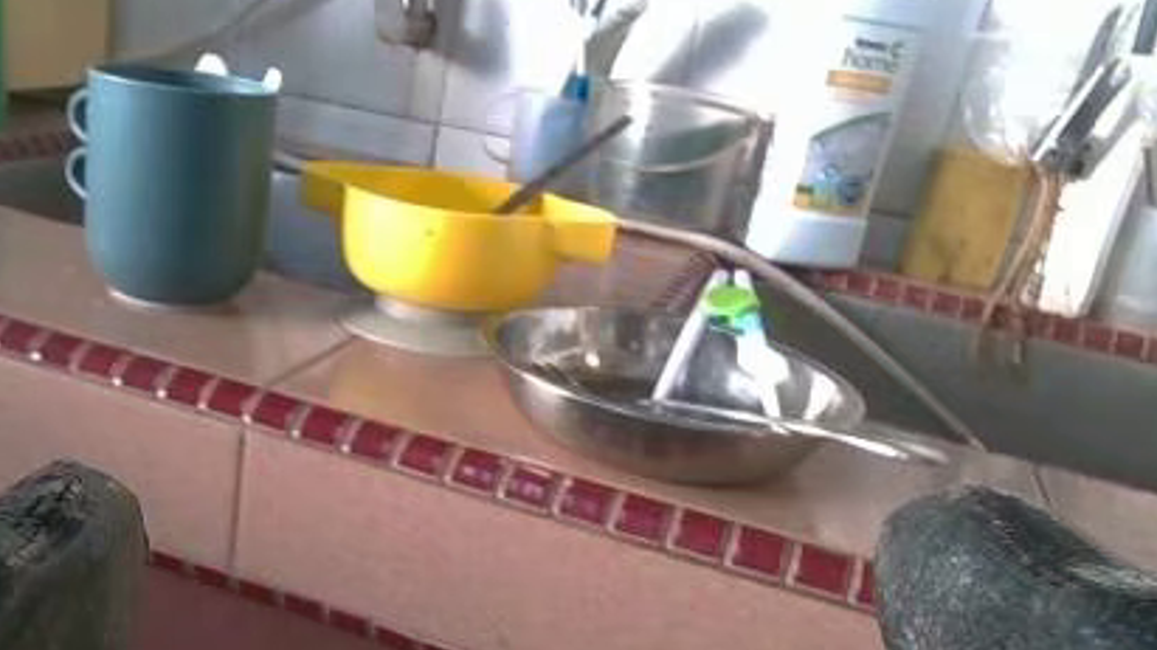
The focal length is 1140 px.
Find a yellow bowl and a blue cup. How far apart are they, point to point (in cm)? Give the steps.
Yellow bowl: at (429, 243), depth ≈ 47.4 cm
Blue cup: at (173, 164), depth ≈ 46.3 cm
Gap in the image plane ≈ 10.9 cm
Depth gap = 47.4 - 46.3 = 1.1 cm
Straight-line distance = sqrt(gap in the image plane^2 + depth gap^2) = sqrt(10.9^2 + 1.1^2) = 11.0 cm
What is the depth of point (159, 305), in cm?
49.7
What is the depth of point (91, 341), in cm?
44.7
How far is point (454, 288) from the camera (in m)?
0.484
